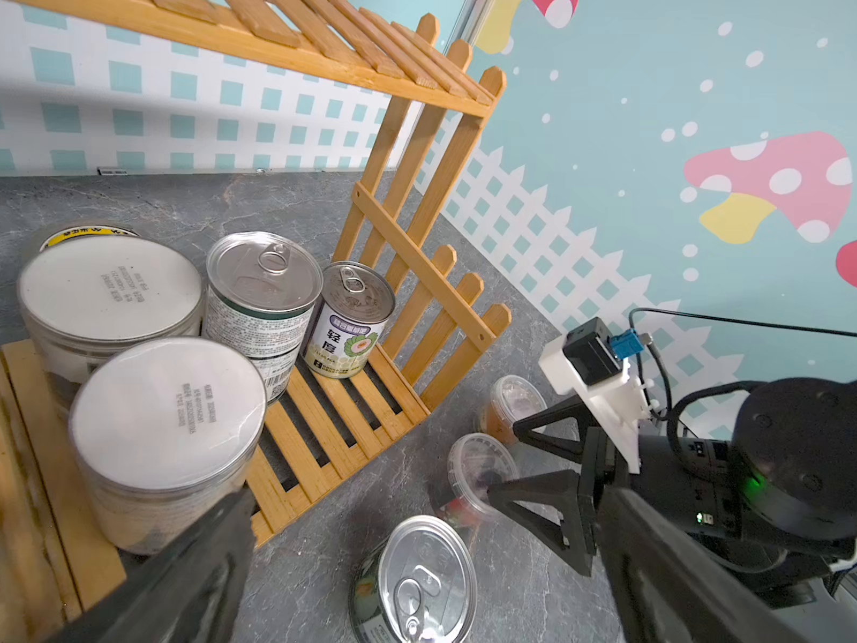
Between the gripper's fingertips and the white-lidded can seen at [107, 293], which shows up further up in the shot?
the white-lidded can seen at [107, 293]

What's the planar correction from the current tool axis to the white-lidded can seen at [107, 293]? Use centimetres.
18.2 centimeters to the left / 0.3 centimeters up

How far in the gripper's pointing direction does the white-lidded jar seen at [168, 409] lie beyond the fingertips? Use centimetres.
approx. 8.0 centimeters

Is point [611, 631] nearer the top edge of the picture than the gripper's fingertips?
no

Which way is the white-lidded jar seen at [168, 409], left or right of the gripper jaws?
left

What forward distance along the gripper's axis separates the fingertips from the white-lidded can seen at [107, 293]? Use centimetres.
approx. 12.8 centimeters

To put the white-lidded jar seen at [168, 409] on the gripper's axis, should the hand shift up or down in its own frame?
down

